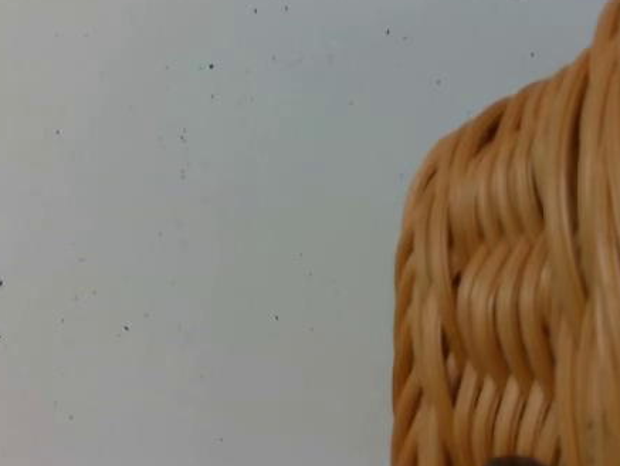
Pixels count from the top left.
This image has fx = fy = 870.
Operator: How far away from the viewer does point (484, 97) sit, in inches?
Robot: 12.8 inches.
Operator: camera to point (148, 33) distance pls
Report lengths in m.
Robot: 0.266 meters.
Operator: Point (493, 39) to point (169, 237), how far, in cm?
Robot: 14.6 centimeters.
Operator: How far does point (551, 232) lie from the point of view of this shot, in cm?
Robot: 12.5 centimeters.
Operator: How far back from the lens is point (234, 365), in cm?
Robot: 27.4 centimeters.
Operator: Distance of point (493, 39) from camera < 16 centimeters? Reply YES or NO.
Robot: NO.
